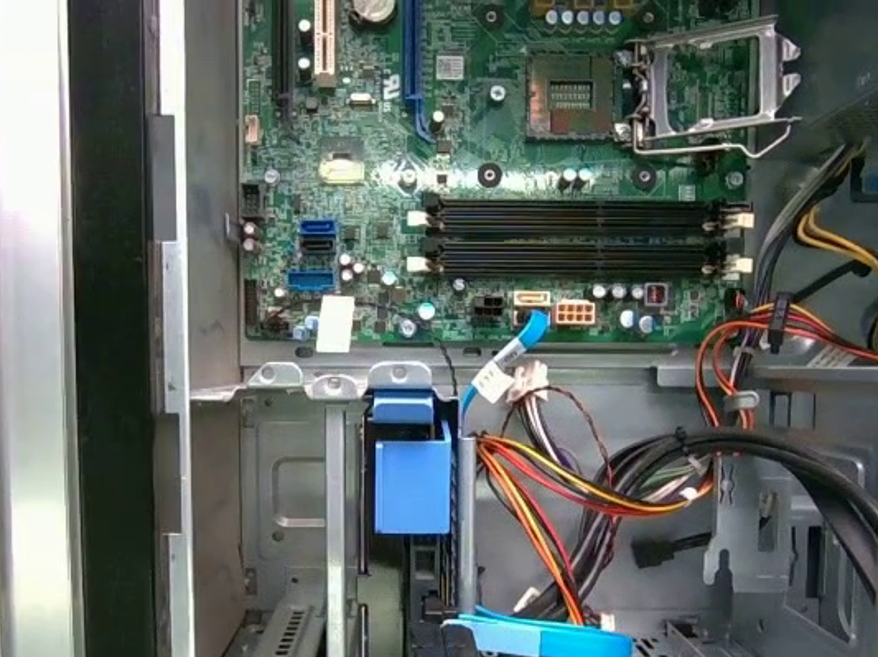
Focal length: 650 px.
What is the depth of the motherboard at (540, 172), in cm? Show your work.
Actual size ≈ 24.3 cm
Edges: (242, 172), (745, 172)
Size in the image = 745 - 242 = 503 px
Distance from the camera = focal length · actual size / size in the image = 650 · 24.3 / 503 = 31.4 cm
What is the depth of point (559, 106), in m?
0.311
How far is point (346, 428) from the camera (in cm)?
18.9
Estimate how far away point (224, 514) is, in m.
0.298
